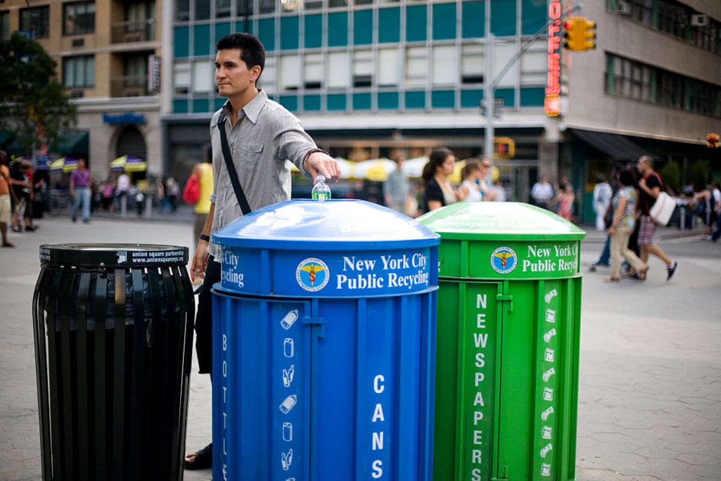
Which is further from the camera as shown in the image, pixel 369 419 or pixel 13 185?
pixel 13 185

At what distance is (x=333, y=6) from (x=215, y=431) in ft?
112

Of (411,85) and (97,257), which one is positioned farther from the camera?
(411,85)

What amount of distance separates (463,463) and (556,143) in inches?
1202

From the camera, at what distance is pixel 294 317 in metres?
2.79

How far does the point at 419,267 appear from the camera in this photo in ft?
9.77

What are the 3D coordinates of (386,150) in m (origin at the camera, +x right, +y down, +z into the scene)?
(1.11, -3.81, 35.16)

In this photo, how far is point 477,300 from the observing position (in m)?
3.50

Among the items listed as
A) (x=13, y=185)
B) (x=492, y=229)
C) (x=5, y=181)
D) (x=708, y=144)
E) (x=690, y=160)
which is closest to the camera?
(x=492, y=229)

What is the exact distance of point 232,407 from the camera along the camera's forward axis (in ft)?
9.68

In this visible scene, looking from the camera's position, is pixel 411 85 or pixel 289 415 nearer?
pixel 289 415

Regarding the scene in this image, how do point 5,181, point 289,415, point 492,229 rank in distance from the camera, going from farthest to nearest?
point 5,181
point 492,229
point 289,415

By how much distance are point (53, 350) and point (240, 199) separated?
1.19 meters

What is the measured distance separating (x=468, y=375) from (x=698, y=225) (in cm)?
3417

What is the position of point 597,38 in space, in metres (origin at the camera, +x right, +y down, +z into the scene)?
(9.66, -8.22, 33.78)

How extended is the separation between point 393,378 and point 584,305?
8.04 metres

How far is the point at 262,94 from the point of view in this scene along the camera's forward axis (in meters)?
4.10

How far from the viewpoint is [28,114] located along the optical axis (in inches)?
474

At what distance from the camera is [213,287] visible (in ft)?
10.1

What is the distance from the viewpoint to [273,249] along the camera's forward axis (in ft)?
9.19

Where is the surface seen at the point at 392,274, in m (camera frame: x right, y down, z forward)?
(0.11, 0.12, 2.86)

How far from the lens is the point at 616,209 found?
13477mm

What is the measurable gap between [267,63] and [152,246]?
35175 millimetres
